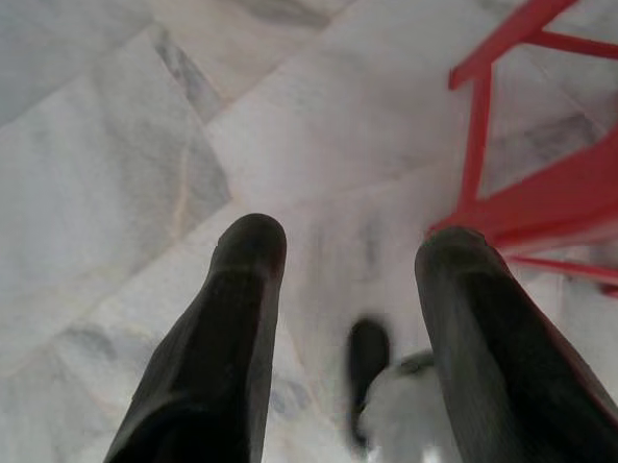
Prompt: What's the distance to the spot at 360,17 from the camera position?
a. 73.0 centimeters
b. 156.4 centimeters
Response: a. 73.0 centimeters

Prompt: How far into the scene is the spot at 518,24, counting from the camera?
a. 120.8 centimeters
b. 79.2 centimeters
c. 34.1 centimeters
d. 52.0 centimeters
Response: d. 52.0 centimeters

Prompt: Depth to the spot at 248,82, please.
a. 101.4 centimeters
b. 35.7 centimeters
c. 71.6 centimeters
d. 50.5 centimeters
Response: c. 71.6 centimeters

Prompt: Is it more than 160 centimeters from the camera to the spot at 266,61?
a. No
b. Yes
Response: a. No

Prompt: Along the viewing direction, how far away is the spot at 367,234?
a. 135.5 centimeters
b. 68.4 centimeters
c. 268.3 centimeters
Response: b. 68.4 centimeters

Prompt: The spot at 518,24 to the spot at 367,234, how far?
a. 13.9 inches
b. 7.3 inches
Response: a. 13.9 inches

